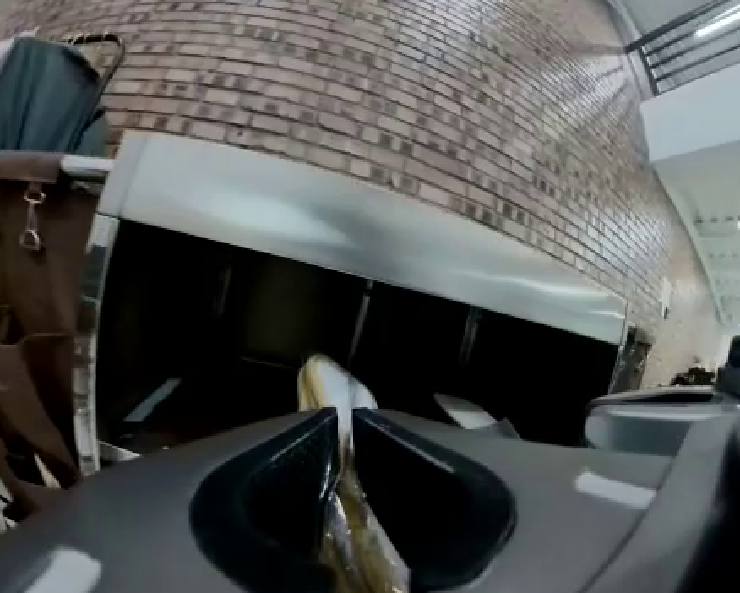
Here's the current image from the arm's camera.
How far back is point 539,141 relative to point 176,188, as seen by the camera in centimeters? Reply in plain English.
76.8 centimetres more distance.
What depth would a depth sensor at the camera report for point 108,193 in centimeters? Reply in plain English.
It's about 13.8 centimetres away.
What depth would a depth sensor at the camera report for point 521,87 in centimeters? Reply in plain English.
Depth: 88.8 centimetres.
For point 159,117 and point 308,257, how much farther from the camera is the first in centimeters? Reply in plain English.
by 32.5 centimetres
Depth of point 397,269 from the viewer in centimeters? Reply in plain English.
Roughly 21.9 centimetres from the viewpoint.
Between point 176,188 and point 539,141, how far is it in centimeters? Reply in plain English.
Roughly 133.0 centimetres.
